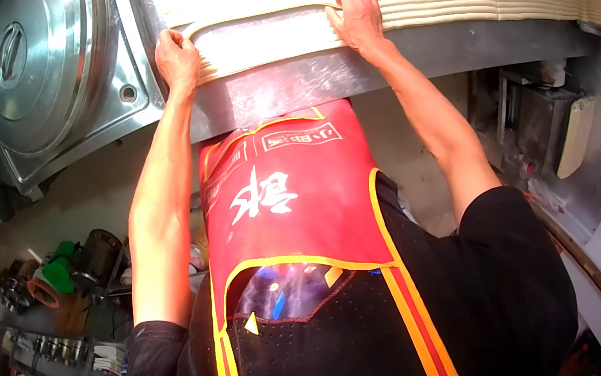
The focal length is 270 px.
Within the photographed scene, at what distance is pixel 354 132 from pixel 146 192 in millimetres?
343

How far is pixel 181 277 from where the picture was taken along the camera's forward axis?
29.3cm

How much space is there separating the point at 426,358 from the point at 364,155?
0.984 ft

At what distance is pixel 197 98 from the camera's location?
538mm

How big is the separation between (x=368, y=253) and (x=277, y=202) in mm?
100

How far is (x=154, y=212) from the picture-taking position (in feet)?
1.024

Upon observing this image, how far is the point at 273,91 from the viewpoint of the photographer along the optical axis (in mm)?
550

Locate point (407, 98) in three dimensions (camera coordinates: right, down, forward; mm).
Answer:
(178, -147, 410)

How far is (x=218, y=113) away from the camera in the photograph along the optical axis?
1.858 feet

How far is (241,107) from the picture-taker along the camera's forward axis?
563 mm

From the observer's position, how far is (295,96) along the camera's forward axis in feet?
1.851

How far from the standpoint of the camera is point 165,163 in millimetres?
346

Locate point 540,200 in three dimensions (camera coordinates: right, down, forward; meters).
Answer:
(1.593, 0.124, 1.274)

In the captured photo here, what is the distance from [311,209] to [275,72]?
1.253ft

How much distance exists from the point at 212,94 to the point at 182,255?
367 millimetres

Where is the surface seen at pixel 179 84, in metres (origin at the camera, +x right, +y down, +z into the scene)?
(-0.203, -0.169, 0.395)

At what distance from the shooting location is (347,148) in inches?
15.56

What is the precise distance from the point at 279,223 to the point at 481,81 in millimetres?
1869
